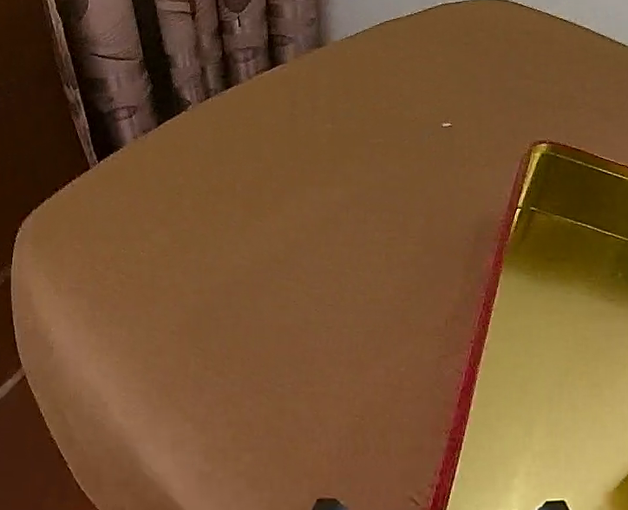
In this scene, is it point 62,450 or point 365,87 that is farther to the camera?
point 62,450

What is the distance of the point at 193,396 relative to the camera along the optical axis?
227mm

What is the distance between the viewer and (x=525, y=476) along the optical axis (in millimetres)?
181

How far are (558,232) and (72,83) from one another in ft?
2.040

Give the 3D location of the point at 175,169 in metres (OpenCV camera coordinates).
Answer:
(-0.092, -0.058, 0.344)

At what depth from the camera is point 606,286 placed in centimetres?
24.2

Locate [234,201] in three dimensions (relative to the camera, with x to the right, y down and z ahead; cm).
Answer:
(-4.7, -3.2, 31.4)

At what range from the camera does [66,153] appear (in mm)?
733

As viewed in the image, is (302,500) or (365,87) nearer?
(302,500)

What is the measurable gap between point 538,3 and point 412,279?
0.488 metres

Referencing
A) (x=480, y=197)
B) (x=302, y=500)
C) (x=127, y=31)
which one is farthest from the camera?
(x=127, y=31)

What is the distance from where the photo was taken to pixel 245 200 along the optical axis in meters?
0.314

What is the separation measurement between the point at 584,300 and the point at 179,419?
199 mm

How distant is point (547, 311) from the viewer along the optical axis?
23.5 centimetres

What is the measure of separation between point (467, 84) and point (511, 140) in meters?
0.084

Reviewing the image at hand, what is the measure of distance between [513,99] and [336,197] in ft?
0.604

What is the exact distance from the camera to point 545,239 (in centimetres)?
26.6

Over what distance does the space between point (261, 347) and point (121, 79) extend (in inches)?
22.14

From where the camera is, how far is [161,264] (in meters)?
0.284

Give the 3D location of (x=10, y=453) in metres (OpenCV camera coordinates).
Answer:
(-0.577, 0.315, 0.819)

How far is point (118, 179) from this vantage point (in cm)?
34.4

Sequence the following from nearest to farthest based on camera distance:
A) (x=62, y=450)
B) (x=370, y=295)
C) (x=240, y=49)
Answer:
(x=370, y=295) < (x=62, y=450) < (x=240, y=49)
